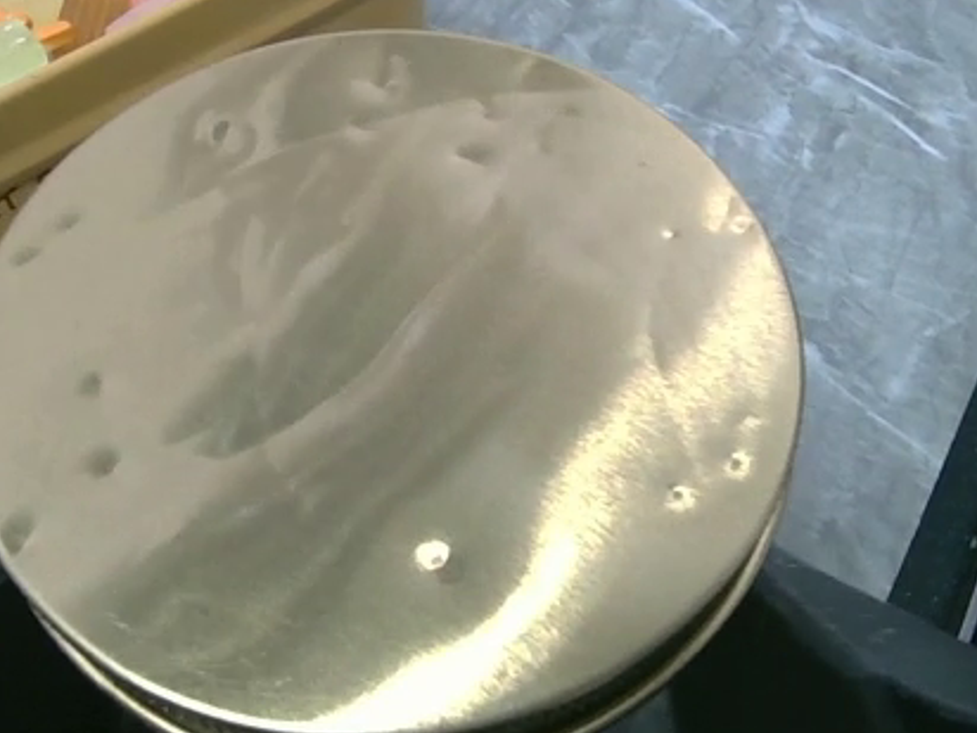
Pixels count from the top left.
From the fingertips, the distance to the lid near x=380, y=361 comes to 6.5 centimetres.
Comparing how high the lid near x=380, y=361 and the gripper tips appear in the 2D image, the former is higher.
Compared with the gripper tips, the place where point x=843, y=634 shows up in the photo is lower.
